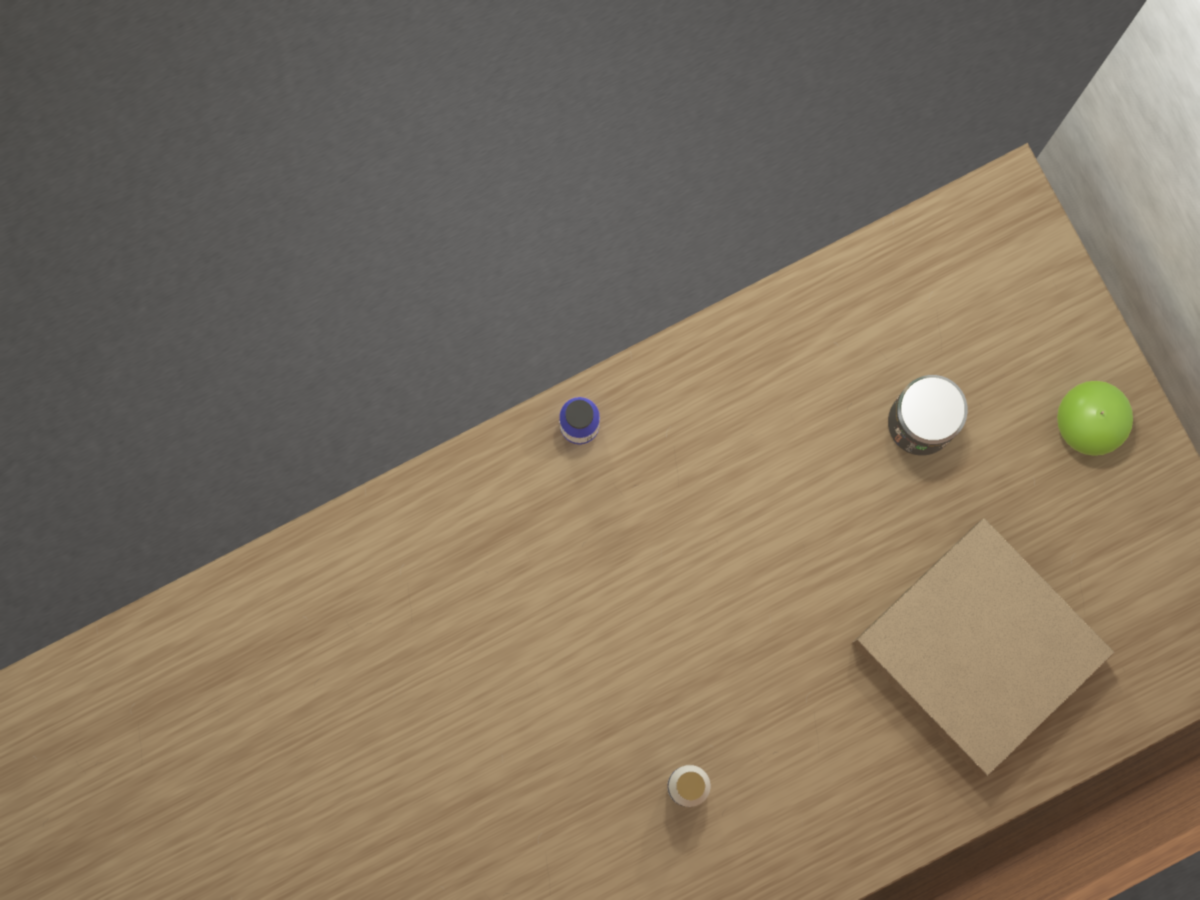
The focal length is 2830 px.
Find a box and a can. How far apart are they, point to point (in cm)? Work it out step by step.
Box: pixel (983, 648), depth ≈ 300.3 cm
Can: pixel (927, 415), depth ≈ 299.1 cm
Offset in the image plane ≈ 25.5 cm
Depth offset = 300.3 − 299.1 = 1.2 cm
Straight-line distance = √(offset in the image plane² + depth offset²) = √(25.5² + 1.2²) = 25.5 cm
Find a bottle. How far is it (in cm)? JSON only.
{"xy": [688, 786], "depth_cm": 294.2}
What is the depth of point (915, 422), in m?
2.990
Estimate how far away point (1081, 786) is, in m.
3.571
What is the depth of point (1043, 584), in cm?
301.1
